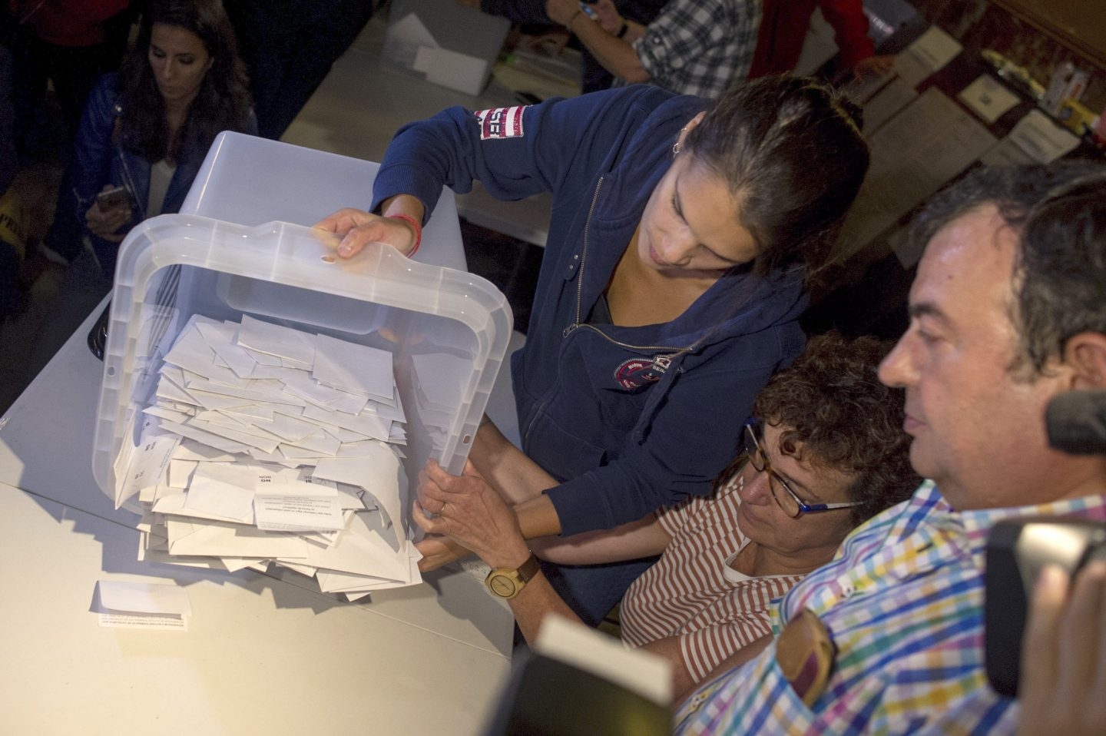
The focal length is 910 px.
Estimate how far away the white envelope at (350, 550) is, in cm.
127.2
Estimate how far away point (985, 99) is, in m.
2.766
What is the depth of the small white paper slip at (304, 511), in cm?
122.5
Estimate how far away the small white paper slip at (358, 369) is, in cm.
133.3
